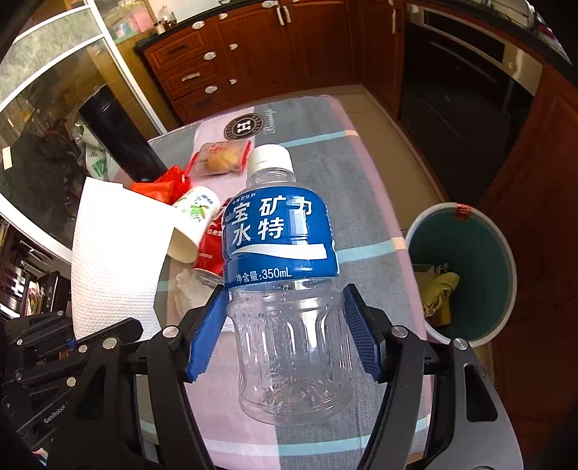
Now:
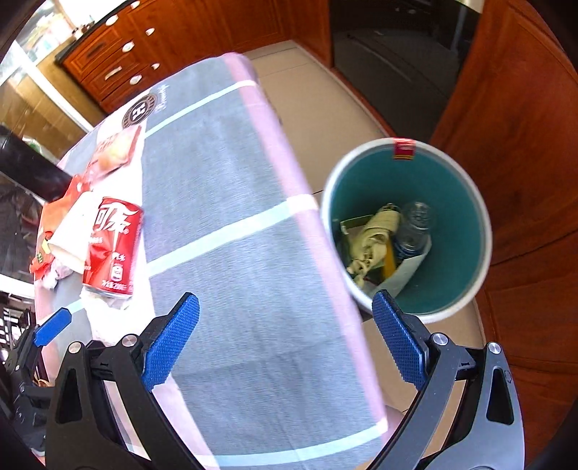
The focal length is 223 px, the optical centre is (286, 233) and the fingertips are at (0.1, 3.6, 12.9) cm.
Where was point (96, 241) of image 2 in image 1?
[216, 234]
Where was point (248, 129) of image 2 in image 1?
[361, 176]
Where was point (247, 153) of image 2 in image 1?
[361, 196]
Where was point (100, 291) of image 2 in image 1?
[221, 279]
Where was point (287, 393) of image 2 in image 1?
[370, 384]
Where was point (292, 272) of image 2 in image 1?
[390, 291]
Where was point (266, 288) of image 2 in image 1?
[371, 300]
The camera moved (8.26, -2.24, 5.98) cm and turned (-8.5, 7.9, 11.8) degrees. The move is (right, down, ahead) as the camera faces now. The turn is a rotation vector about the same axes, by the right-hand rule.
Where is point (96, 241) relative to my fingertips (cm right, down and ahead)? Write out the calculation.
In image 1: (216, 234)
Lens distortion: too large to triangulate
Depth by eye: about 15.6 cm
Right of the camera: about -18.3 cm
Down from the camera: about 0.8 cm
From the fingertips = (right, down, depth) - fingertips = (-18.3, 0.8, 15.6) - (0.1, 3.6, 12.9) = (-18.4, -2.8, 2.7) cm
Would the fingertips close on that exact spot? no
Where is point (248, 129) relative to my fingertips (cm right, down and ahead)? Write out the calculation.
In image 1: (361, 176)
Lens distortion: too large to triangulate
Depth by eye: about 22.2 cm
Right of the camera: about -4.1 cm
Down from the camera: about -11.3 cm
From the fingertips = (right, down, depth) - fingertips = (-4.1, -11.3, 22.2) - (0.1, 3.6, 12.9) = (-4.2, -14.9, 9.3) cm
Would the fingertips close on that exact spot? no
